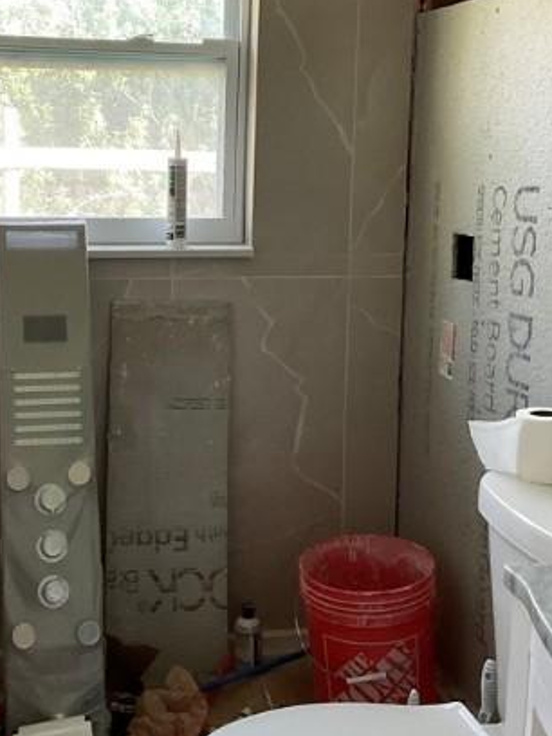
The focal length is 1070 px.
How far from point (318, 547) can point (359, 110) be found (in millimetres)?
1058

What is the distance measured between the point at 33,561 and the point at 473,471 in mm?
966

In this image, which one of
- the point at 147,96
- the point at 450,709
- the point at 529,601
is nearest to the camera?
the point at 529,601

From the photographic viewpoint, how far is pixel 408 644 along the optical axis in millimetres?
2384

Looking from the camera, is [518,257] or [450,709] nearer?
[450,709]

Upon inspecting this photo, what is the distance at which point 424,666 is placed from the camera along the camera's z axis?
244cm

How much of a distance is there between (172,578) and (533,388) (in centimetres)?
101

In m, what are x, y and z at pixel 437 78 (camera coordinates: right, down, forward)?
(0.38, -0.68, 2.51)

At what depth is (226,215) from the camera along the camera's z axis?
8.70 ft

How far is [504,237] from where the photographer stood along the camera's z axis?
87.9 inches

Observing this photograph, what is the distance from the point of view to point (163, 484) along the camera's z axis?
8.54 ft

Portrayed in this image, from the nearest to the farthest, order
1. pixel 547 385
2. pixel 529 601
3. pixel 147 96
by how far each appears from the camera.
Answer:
1. pixel 529 601
2. pixel 547 385
3. pixel 147 96

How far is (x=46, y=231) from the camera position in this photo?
2300mm

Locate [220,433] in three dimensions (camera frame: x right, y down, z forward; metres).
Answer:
(-0.13, 0.16, 2.62)

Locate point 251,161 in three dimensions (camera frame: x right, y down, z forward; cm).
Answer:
(-6, -50, 257)

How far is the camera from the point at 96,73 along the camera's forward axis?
8.19 ft

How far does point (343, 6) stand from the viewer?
255 cm

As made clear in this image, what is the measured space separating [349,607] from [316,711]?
606mm

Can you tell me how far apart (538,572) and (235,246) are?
152cm

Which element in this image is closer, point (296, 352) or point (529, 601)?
point (529, 601)

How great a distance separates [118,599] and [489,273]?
45.7 inches

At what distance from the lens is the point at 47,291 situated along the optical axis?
2277 mm

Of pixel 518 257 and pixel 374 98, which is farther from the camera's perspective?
pixel 374 98
